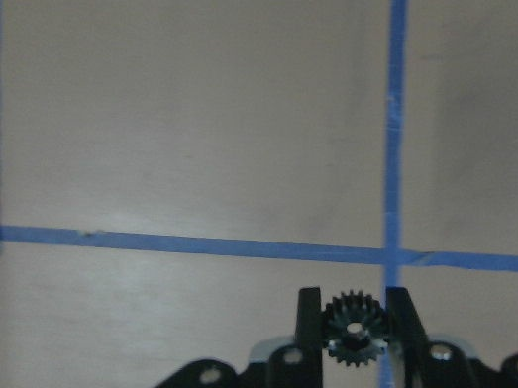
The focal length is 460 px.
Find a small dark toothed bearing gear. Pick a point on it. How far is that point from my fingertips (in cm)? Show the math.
Where the fingertips would meet: pixel (352, 316), depth ≈ 16.0 cm
Small dark toothed bearing gear: pixel (355, 319), depth ≈ 14.7 cm
Ahead = object depth - fingertip depth = 14.7 - 16.0 = -1.3 cm
Right of the fingertips ≈ 0.0 cm
Down from the fingertips ≈ -0.4 cm
Distance = √(ahead² + right² + down²) = √((-1.3)² + 0.0² + (-0.4)²) = 1.4 cm
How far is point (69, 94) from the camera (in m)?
0.278
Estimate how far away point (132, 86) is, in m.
0.276
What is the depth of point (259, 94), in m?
0.274
